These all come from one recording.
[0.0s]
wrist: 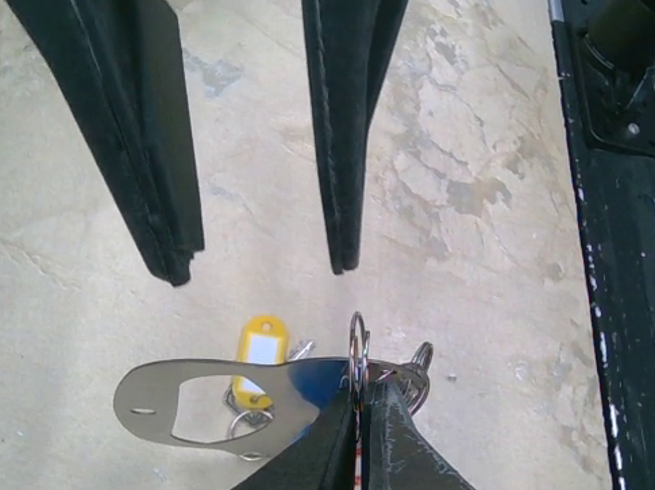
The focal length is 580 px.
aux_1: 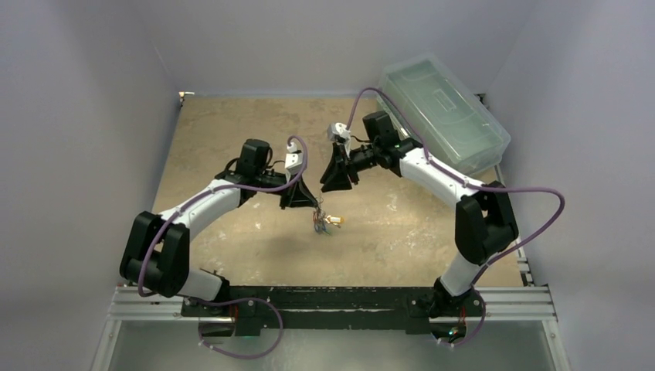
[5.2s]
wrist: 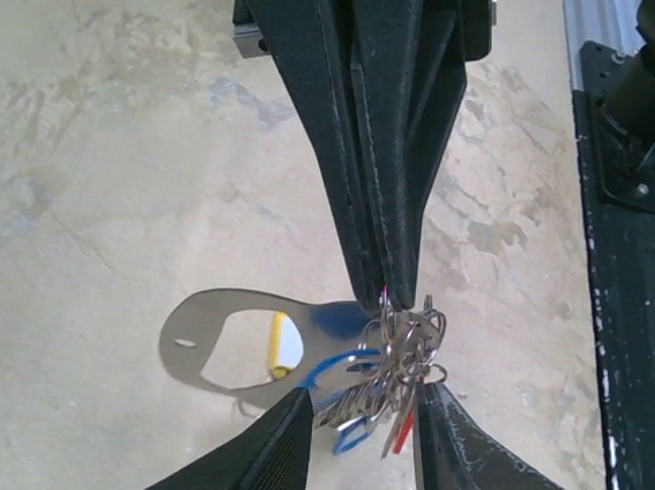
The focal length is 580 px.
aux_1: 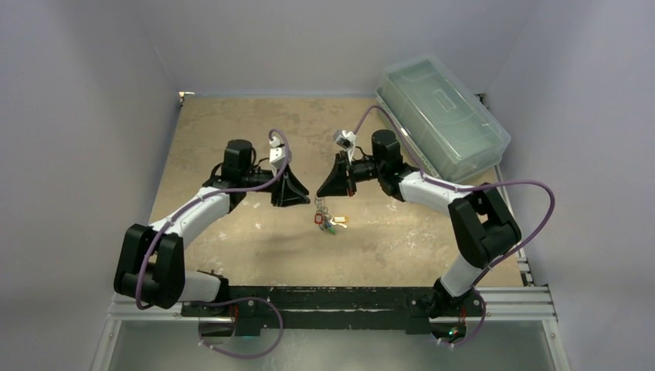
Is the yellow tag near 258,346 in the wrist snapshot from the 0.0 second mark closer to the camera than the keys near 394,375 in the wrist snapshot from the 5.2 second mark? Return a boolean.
false
